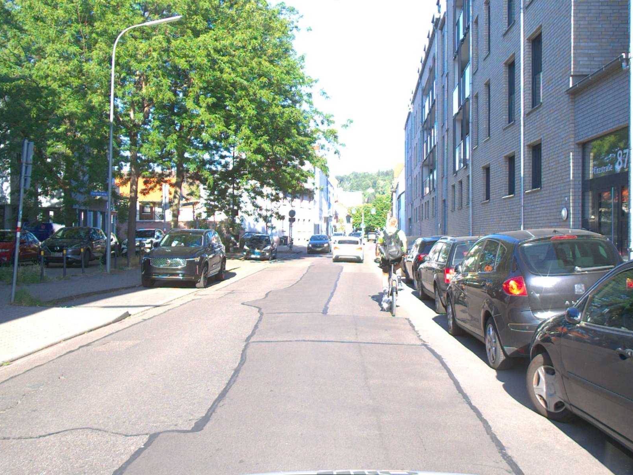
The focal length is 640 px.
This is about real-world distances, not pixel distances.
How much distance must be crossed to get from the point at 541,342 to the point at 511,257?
181cm

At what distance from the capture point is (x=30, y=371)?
7.67m

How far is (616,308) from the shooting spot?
178 inches

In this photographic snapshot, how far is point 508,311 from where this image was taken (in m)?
7.23

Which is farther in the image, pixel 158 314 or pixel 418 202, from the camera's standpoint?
pixel 418 202

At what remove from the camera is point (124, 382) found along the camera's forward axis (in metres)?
6.82

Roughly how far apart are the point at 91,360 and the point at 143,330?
2.53 m

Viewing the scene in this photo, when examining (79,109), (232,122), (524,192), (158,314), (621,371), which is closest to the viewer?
(621,371)

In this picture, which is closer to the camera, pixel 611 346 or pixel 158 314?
pixel 611 346

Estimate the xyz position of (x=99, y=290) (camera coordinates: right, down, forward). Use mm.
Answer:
(-5769, 1339, 17144)

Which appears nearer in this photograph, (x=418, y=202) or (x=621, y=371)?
(x=621, y=371)

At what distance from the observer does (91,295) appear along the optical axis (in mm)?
16306

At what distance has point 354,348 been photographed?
8.64 m

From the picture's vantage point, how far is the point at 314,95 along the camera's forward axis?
32386 millimetres

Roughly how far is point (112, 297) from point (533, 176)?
39.3 ft

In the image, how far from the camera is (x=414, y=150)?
63.0m

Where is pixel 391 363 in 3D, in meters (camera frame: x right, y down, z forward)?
(0.90, 1.43, 7.61)

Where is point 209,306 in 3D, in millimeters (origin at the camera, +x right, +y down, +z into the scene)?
(-2358, 1463, 14180)

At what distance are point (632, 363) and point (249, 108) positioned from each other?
2442 centimetres

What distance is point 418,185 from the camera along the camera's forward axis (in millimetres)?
57147

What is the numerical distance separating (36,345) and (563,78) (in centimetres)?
1258

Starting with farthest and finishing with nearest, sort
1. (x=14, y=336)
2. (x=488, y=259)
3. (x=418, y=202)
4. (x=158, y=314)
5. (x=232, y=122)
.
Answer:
(x=418, y=202) → (x=232, y=122) → (x=158, y=314) → (x=14, y=336) → (x=488, y=259)

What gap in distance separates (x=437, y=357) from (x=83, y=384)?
164 inches
